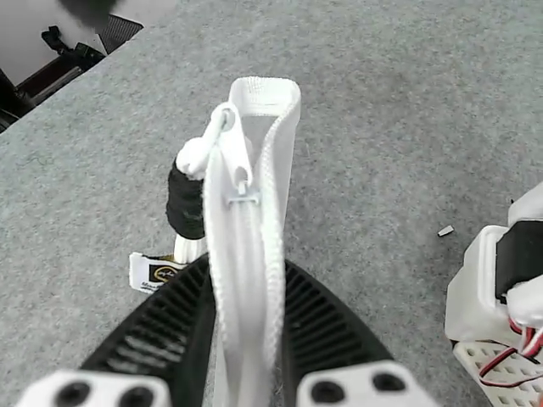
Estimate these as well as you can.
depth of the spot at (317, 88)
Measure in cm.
40.7 cm
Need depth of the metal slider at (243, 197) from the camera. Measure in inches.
4.6 in
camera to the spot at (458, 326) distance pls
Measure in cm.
24.2 cm
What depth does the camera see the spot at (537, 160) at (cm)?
33.4 cm
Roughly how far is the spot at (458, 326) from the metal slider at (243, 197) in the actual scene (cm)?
19.6 cm
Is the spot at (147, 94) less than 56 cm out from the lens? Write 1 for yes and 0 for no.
1
